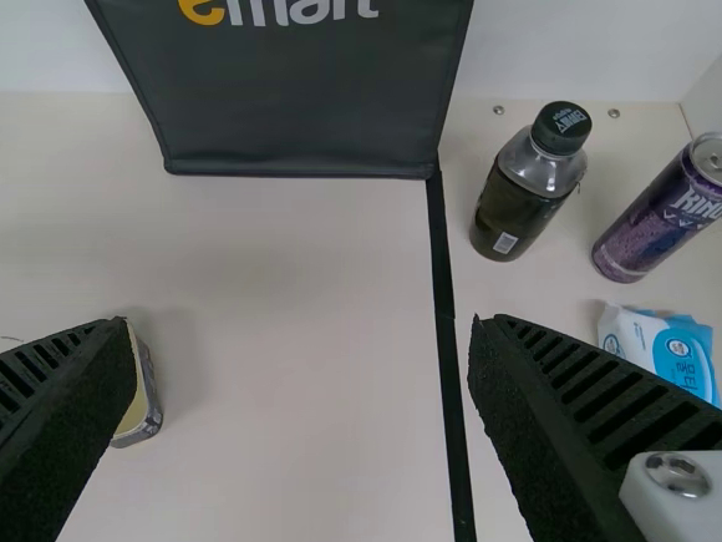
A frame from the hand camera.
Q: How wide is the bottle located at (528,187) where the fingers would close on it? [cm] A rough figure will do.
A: 7 cm
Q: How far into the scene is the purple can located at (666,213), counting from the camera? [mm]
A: 404 mm
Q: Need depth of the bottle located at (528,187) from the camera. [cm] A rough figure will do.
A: 40 cm
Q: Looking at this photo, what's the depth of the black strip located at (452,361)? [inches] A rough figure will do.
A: 18 in
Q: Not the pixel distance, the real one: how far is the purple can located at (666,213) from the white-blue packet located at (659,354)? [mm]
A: 121 mm
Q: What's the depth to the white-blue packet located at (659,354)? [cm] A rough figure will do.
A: 42 cm
